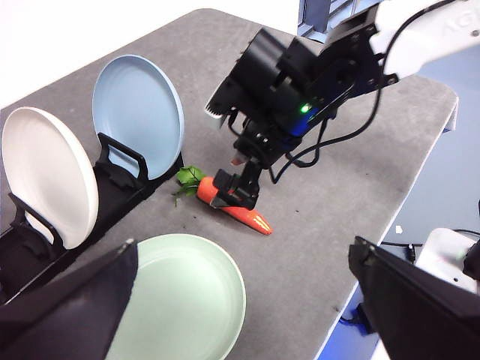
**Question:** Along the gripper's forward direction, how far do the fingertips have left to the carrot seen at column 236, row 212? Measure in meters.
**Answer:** 0.363 meters.

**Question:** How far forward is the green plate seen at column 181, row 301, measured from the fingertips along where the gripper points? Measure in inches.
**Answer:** 10.0 inches.

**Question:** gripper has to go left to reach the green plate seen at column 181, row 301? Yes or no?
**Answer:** Yes.

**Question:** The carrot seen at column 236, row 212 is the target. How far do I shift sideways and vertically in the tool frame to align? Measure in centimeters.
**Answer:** 1.4 centimeters to the left; 16.1 centimeters down.

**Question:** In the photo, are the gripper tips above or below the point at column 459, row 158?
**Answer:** Below.

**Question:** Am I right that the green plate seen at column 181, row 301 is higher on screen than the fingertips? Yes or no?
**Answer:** No.

